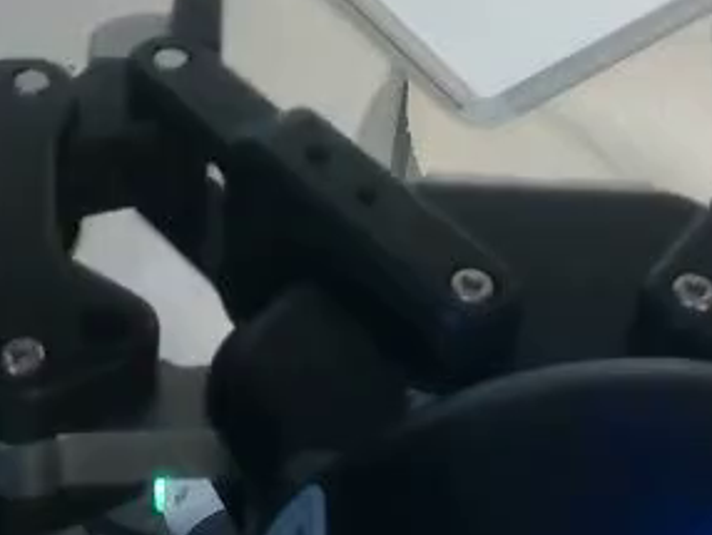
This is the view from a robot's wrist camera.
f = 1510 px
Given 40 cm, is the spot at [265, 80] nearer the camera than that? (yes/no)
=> No.
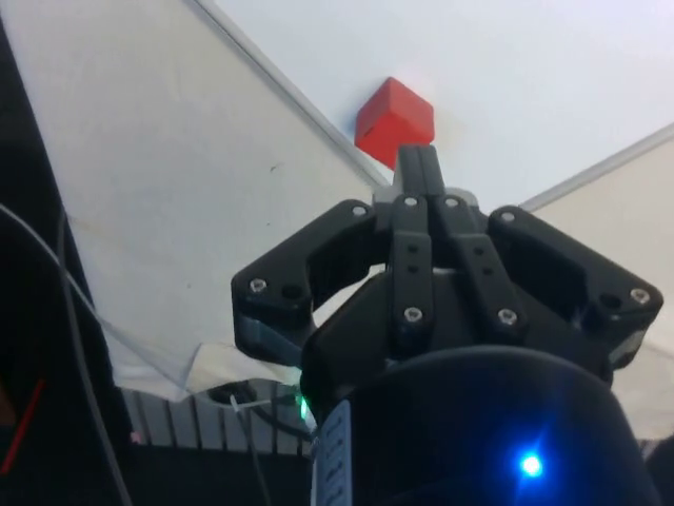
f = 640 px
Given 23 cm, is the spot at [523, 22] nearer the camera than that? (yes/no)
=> No.
